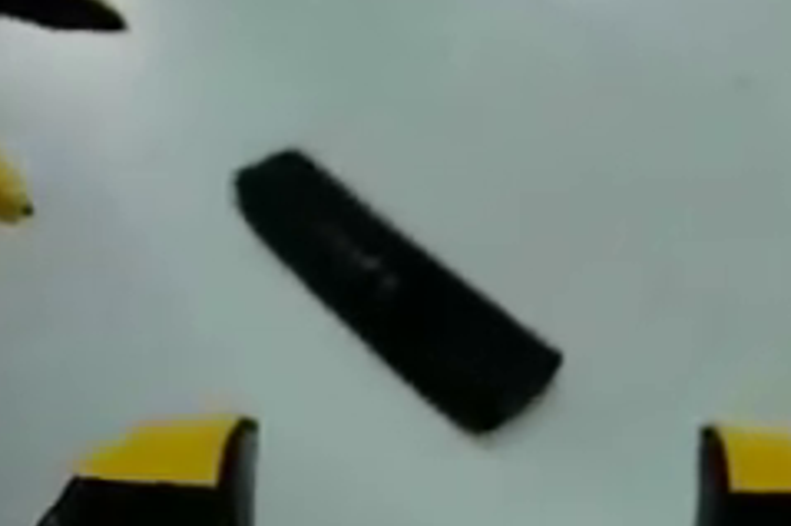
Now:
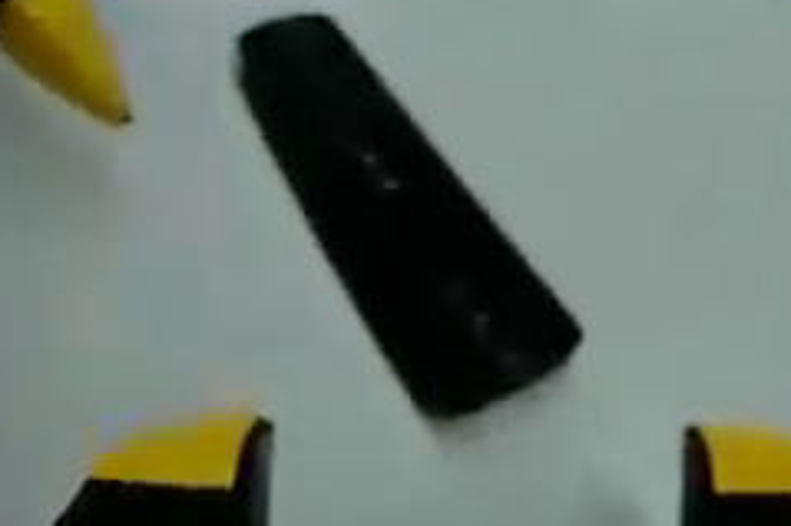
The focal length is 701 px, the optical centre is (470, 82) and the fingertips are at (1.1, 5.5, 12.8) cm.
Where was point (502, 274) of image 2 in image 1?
[484, 321]
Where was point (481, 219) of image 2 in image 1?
[459, 290]
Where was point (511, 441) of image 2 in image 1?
[522, 446]
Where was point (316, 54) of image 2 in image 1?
[296, 184]
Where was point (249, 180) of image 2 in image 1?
[235, 265]
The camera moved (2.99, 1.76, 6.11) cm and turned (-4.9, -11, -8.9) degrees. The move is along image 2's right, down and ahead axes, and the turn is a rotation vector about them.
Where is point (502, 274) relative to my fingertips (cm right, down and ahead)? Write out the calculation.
In image 1: (484, 321)
Lens distortion: small
Corrected for the turn = (484, 321) rotated by (4.9, 11, 8.9) degrees = (586, 269)
Disparity in x = 586 - 502 = 84 px
Pixels from centre = 586 - 470 = 116 px
Depth = (focal length × move right - pixels from centre × move ahead) / disparity = (701 × 2.99 - 116 × 6.11) / 84 = (2095.99 - 708.76) / 84 = 1387.23 / 84 = 16.5 cm
Right of the camera ≈ 0.8 cm
Down from the camera ≈ 4.7 cm
Offset = (right, down, depth) - fingertips = (0.8, 4.7, 16.5) - (1.1, 5.5, 12.8) = (-0.3, -0.8, 3.7) cm
Between the fingers? no
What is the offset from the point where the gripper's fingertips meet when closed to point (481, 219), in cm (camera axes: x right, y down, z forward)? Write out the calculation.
In image 1: (459, 290)
Lens distortion: small
Corrected for the turn = (459, 290) rotated by (4.9, 11, 8.9) degrees = (566, 235)
Disparity in x = 566 - 481 = 85 px
Pixels from centre = 566 - 470 = 96 px
Depth = (focal length × move right - pixels from centre × move ahead) / disparity = (701 × 2.99 - 96 × 6.11) / 85 = (2095.99 - 586.56) / 85 = 1509.43 / 85 = 17.8 cm
Right of the camera = (x - centre x) × depth / focal length = (481 - 470) × 17.8 / 701 = 0.3 cm
Down from the camera = (y - centre y) × depth / focal length = (219 - 82) × 17.8 / 701 = 3.5 cm
Offset = (right, down, depth) - fingertips = (0.3, 3.5, 17.8) - (1.1, 5.5, 12.8) = (-0.8, -2.0, 5.0) cm
Between the fingers? no
